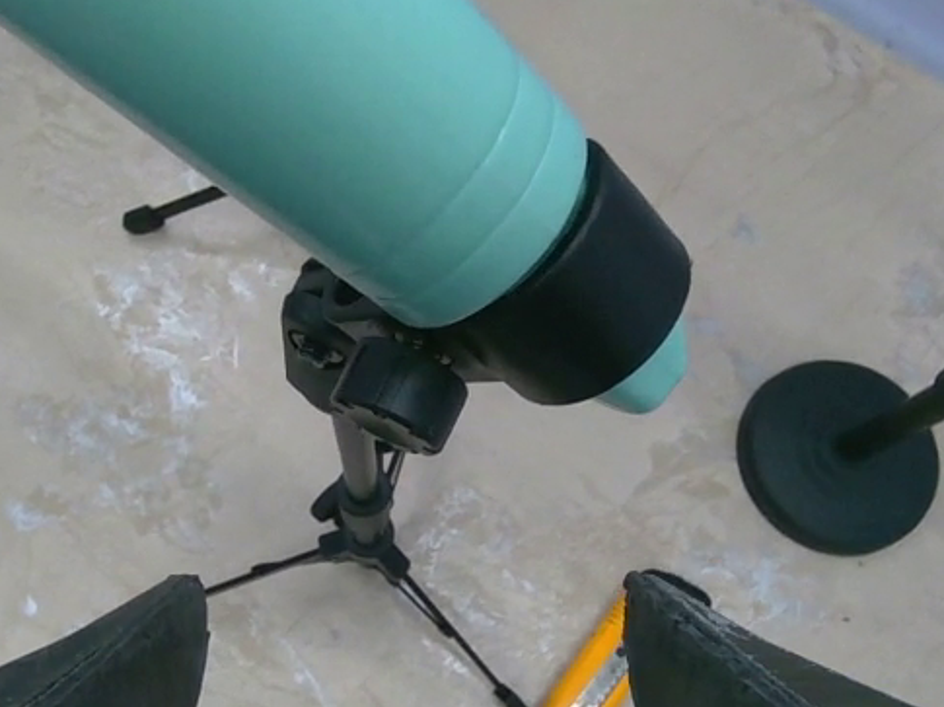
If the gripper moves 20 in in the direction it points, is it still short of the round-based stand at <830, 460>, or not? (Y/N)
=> N
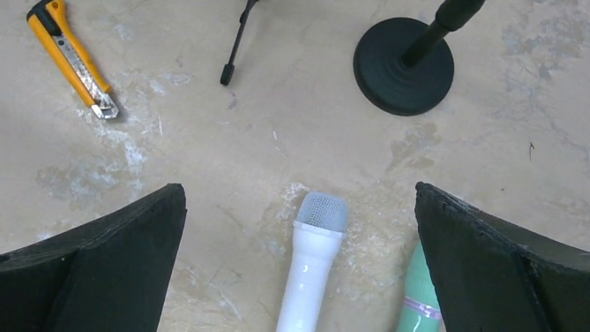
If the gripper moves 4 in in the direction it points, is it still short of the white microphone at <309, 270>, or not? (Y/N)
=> N
